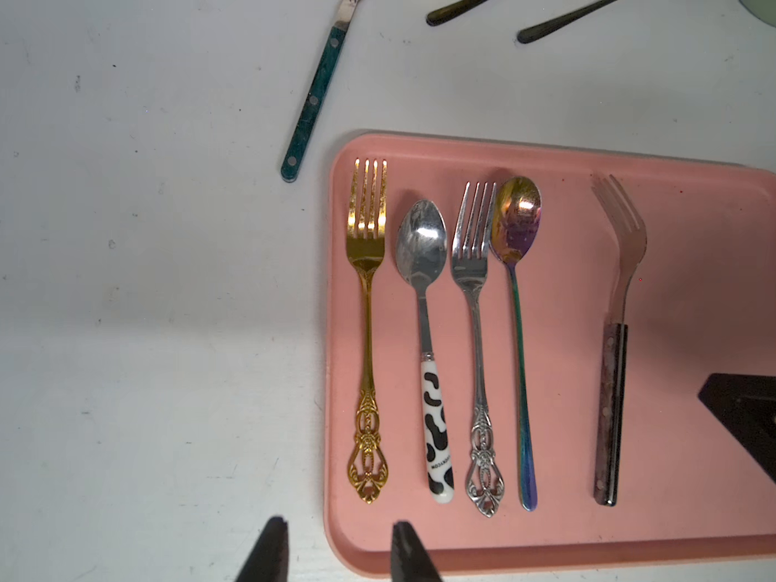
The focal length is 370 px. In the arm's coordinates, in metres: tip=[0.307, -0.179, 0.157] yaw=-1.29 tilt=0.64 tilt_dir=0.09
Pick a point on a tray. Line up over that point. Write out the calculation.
Tray: at (723, 298)
Spot straight below the gripper: (311, 446)
Error right in the image ≈ 0.317 m
Error up in the image ≈ 0.099 m
Image right, in the arm's axes = (cos(yaw), sin(yaw)) = (cos(-1.29), sin(-1.29)) = (0.277, -0.961)
Image up, in the arm's axes = (-sin(yaw), cos(yaw)) = (0.961, 0.277)
Move = error right × image right + error up × image up = 0.317 × (0.277, -0.961) + 0.099 × (0.961, 0.277) = (0.183, -0.277) m
Target = tip + move = (0.307, -0.179) + (0.183, -0.277) = (0.490, -0.456) m
Distance to move = √(0.183² + (-0.277)²) = 0.332 m
Lined up before the move (within 0.02 m)? 0.332 ≥ 0.02, so no
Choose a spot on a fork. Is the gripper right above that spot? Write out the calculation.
Fork: at (366, 224)
Spot straight below the gripper: (311, 446)
Error right in the image ≈ 0.034 m
Error up in the image ≈ 0.136 m
Image right, in the arm's axes = (cos(yaw), sin(yaw)) = (cos(-1.29), sin(-1.29)) = (0.277, -0.961)
Image up, in the arm's axes = (-sin(yaw), cos(yaw)) = (0.961, 0.277)
Move = error right × image right + error up × image up = 0.034 × (0.277, -0.961) + 0.136 × (0.961, 0.277) = (0.140, 0.005) m
Target = tip + move = (0.307, -0.179) + (0.140, 0.005) = (0.447, -0.174) m
Distance to move = √(0.140² + 0.005²) = 0.140 m
Lined up (within 0.02 m)? 0.140 ≥ 0.02, so no
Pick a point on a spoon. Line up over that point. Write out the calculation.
Spoon: at (421, 233)
Spot straight below the gripper: (311, 446)
Error right in the image ≈ 0.068 m
Error up in the image ≈ 0.128 m
Image right, in the arm's axes = (cos(yaw), sin(yaw)) = (cos(-1.29), sin(-1.29)) = (0.277, -0.961)
Image up, in the arm's axes = (-sin(yaw), cos(yaw)) = (0.961, 0.277)
Move = error right × image right + error up × image up = 0.068 × (0.277, -0.961) + 0.128 × (0.961, 0.277) = (0.142, -0.030) m
Target = tip + move = (0.307, -0.179) + (0.142, -0.030) = (0.449, -0.209) m
Distance to move = √(0.142² + (-0.030)²) = 0.145 m
Lined up before the move (within 0.02 m)? 0.145 ≥ 0.02, so no
